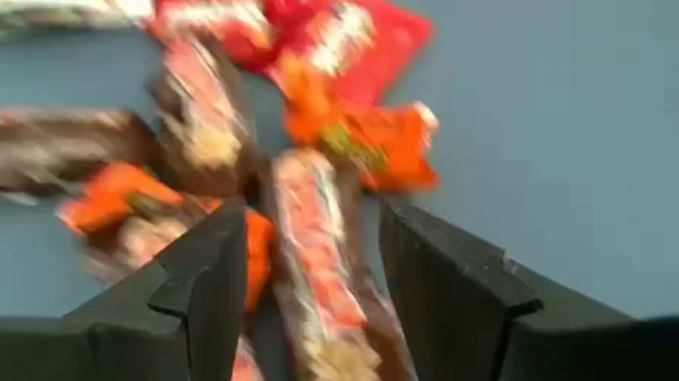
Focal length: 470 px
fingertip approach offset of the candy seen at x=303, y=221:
3.4 centimeters
